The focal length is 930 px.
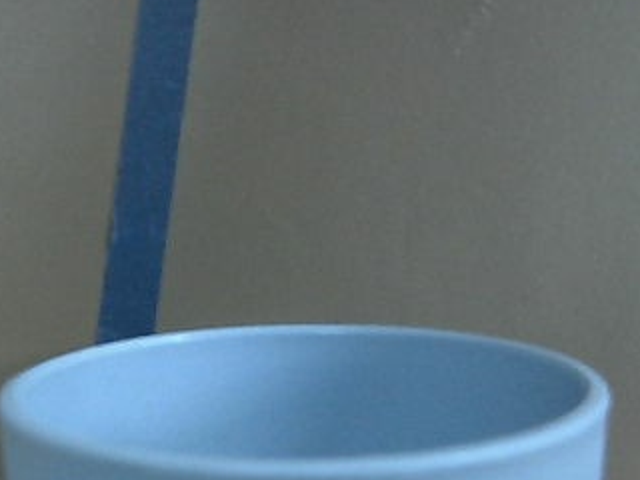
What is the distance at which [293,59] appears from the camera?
0.166 metres

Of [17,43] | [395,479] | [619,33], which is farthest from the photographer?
[619,33]

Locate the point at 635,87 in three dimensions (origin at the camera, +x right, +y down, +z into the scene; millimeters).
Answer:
(58, -28, 181)

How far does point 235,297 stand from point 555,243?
61 mm

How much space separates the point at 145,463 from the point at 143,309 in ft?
0.152

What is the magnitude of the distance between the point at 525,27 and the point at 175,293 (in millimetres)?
80

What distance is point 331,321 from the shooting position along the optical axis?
16.7 cm

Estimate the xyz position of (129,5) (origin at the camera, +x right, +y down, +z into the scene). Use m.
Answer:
(-0.033, -0.040, 0.160)

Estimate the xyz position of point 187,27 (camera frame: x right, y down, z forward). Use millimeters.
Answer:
(-23, -36, 162)

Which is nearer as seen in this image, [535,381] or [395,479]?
[395,479]

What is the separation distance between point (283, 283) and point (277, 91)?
0.034 m

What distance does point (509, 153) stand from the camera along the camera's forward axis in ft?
0.574

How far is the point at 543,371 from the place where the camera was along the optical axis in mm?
172

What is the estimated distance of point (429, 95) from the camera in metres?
0.172

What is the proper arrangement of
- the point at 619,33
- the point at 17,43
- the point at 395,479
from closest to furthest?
the point at 395,479 < the point at 17,43 < the point at 619,33

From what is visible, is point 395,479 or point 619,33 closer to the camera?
point 395,479

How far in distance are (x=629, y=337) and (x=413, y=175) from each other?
2.06 inches

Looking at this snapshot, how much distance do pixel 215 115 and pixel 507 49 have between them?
55mm

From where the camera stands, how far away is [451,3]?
173 millimetres

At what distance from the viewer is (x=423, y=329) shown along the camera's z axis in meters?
0.171

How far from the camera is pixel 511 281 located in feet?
0.573

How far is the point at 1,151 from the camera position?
15.4cm
